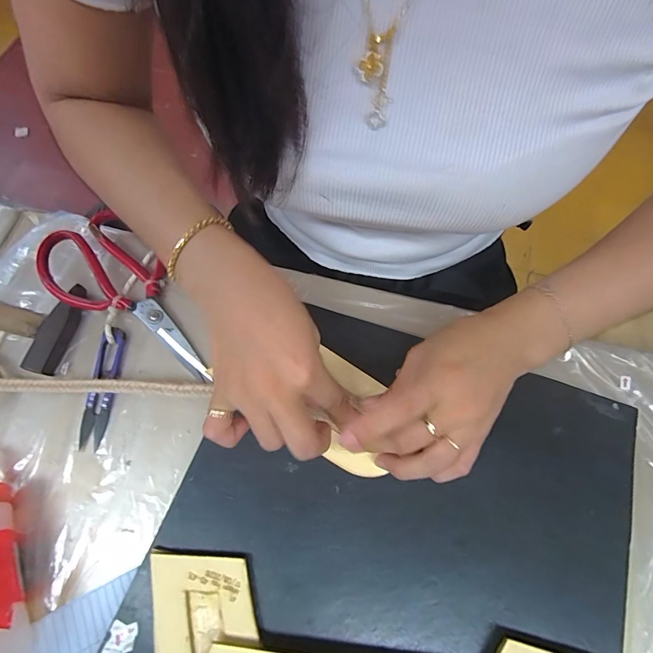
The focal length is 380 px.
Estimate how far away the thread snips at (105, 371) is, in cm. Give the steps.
Opposite edges: (113, 327), (83, 450)
Real size across the line of sight ≈ 10.6 cm
Size in pixels = √((113 − 83)² + (450 − 327)²) = 127 px
Depth = focal length × real size ÷ size in pixels = 380 × 10.6 ÷ 127 = 31.7 cm
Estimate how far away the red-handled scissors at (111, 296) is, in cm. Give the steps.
Opposite edges: (58, 230), (208, 383)
Real size across the line of sight ≈ 18.8 cm
Size in pixels = √((208 − 58)² + (383 − 230)²) = 214 px
Depth = focal length × real size ÷ size in pixels = 380 × 18.8 ÷ 214 = 33.4 cm
